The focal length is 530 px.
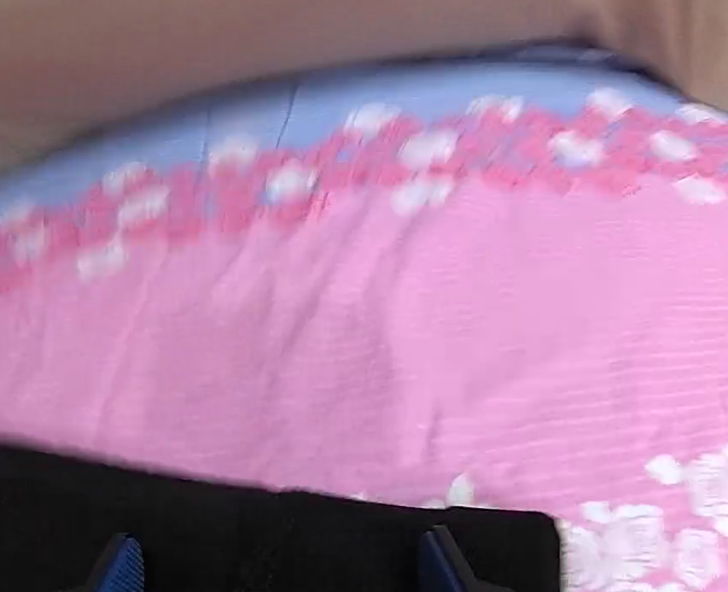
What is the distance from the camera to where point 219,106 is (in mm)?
424

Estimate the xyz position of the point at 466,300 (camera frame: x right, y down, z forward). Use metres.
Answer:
(0.043, 0.001, 0.218)

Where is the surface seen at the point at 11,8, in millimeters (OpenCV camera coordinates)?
(-230, -224, 273)

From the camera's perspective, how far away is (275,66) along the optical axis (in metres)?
0.393

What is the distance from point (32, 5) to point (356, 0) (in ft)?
0.742

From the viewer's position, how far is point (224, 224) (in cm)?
29.2

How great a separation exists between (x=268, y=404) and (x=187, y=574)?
0.235 feet

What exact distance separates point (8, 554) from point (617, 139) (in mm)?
408

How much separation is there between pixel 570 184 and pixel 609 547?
0.699 ft

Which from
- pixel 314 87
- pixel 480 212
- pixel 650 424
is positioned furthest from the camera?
pixel 314 87

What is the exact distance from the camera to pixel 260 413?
0.585 feet

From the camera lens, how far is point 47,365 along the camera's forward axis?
0.215m

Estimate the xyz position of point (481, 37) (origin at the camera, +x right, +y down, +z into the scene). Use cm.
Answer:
(10.3, -21.9, 39.7)

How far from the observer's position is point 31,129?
39.4 cm

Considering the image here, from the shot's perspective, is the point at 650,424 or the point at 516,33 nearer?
the point at 650,424

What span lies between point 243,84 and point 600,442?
0.378 meters

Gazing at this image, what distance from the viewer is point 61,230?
0.327 metres

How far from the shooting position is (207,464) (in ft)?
0.531

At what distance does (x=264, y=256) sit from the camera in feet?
0.851

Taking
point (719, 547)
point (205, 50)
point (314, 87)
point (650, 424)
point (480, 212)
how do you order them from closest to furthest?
point (719, 547)
point (650, 424)
point (480, 212)
point (205, 50)
point (314, 87)

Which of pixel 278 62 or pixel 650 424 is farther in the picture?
pixel 278 62

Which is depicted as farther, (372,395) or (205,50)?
(205,50)

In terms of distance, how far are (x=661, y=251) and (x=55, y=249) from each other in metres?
0.358
